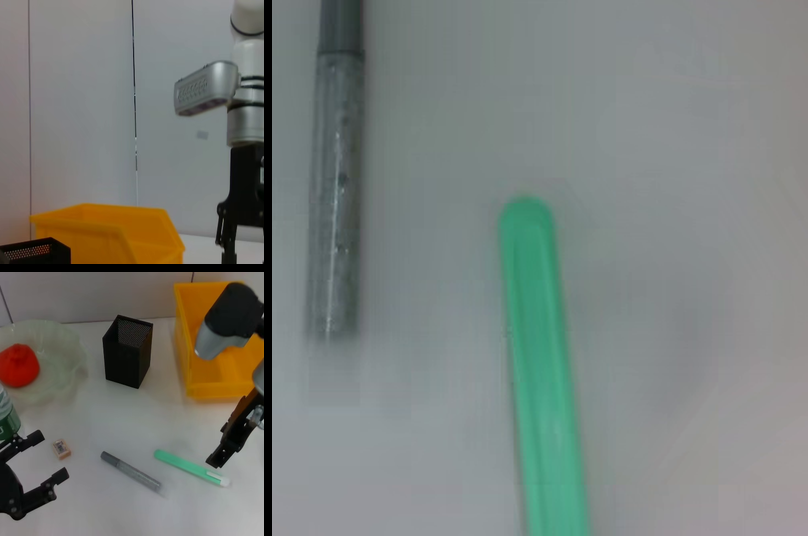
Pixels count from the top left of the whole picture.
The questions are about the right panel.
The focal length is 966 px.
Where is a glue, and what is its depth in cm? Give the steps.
Pixel: (336, 154)
Opposite edges: (313, 144), (362, 145)
Size in pixels = sqrt((362 - 313)^2 + (145 - 144)^2) = 49 px
True size ≈ 1.4 cm
Distance from the camera = focal length * true size / size in pixels = 966 * 1.4 / 49 = 27.6 cm
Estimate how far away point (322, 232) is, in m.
0.264
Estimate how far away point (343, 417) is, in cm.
25.9
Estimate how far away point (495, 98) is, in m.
0.276
